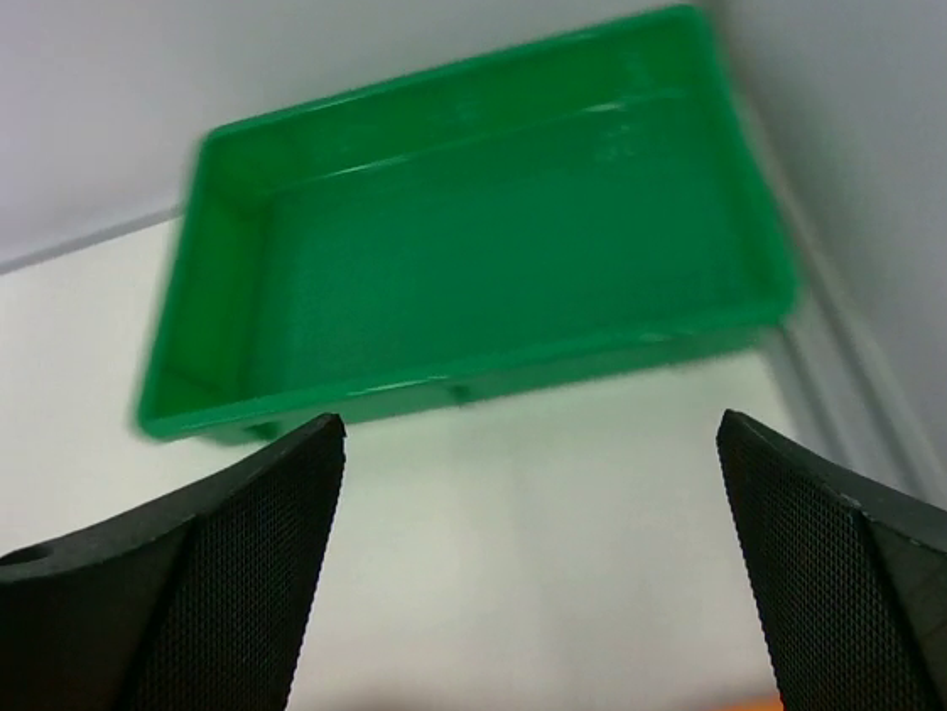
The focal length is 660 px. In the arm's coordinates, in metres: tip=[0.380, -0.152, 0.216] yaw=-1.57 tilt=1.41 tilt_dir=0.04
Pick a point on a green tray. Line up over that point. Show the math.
Green tray: at (546, 213)
Spot straight below the gripper: (627, 598)
Gap right in the picture: about -0.036 m
Gap up in the picture: about 0.248 m
Picture right, in the arm's axes = (cos(yaw), sin(yaw)) = (cos(-1.57), sin(-1.57)) = (0.001, -1.000)
Picture up, in the arm's axes = (-sin(yaw), cos(yaw)) = (1.000, 0.001)
Move = gap right * picture right + gap up * picture up = -0.036 * (0.001, -1.000) + 0.248 * (1.000, 0.001) = (0.248, 0.036) m
Target = tip + move = (0.380, -0.152) + (0.248, 0.036) = (0.628, -0.116) m
Length of the move = sqrt(0.248^2 + 0.036^2) = 0.251 m
Lined up to begin with (within 0.02 m)? 0.251 >= 0.02, so no
